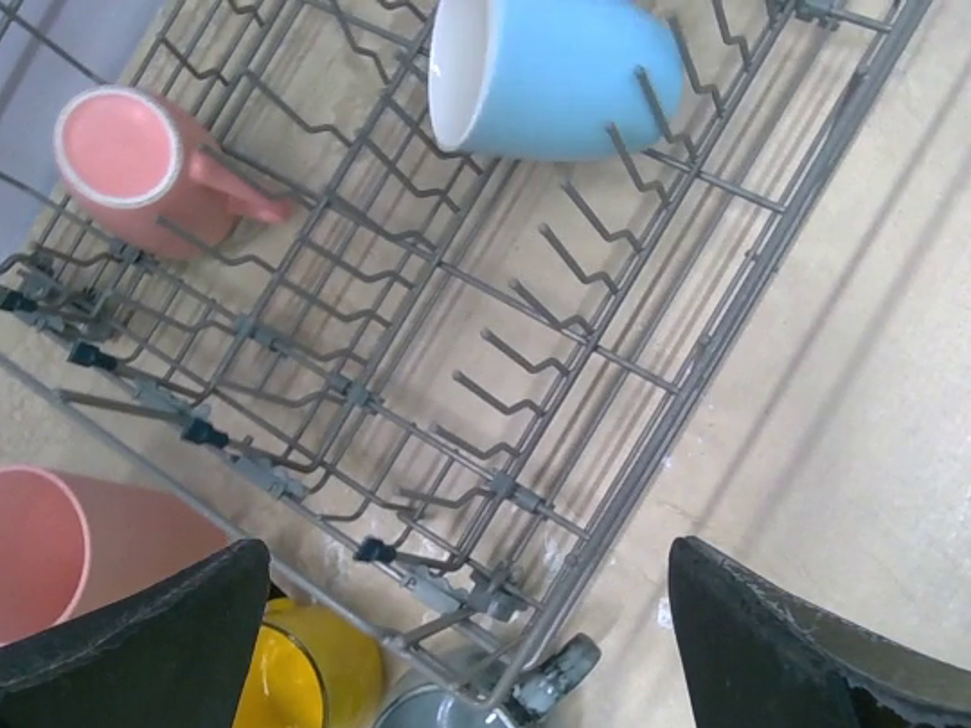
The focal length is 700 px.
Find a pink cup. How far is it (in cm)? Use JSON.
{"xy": [133, 153], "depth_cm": 34.1}
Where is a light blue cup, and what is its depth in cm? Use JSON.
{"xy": [529, 76], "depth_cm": 29.3}
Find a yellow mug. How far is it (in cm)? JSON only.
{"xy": [335, 674], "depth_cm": 35.1}
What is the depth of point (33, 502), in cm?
36.7
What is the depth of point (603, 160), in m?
0.424
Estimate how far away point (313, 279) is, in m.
0.451
